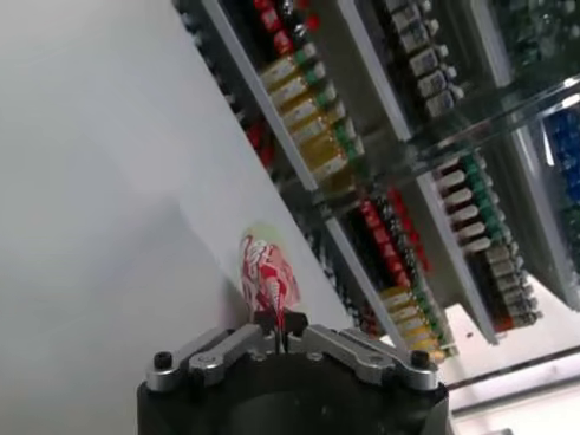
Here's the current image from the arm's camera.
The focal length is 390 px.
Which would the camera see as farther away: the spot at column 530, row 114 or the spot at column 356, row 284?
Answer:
spot at column 356, row 284
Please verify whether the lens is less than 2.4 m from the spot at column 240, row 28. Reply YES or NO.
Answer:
YES
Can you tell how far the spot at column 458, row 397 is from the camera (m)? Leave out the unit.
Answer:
2.69
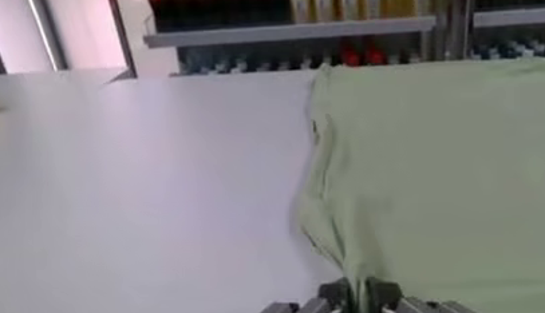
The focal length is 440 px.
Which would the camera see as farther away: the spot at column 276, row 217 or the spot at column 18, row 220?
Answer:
spot at column 18, row 220
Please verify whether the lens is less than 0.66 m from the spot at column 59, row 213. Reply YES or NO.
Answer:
YES
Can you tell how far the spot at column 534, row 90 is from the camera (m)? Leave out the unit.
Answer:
0.45
